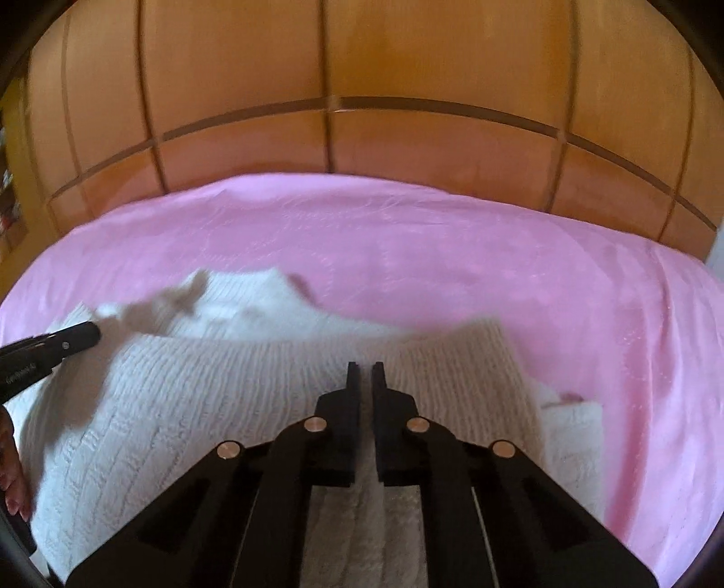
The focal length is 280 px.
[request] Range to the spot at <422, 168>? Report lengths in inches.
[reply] 15.7 inches.
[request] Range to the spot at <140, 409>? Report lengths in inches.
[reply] 5.0 inches.
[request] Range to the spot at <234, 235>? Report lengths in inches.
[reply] 11.6 inches.
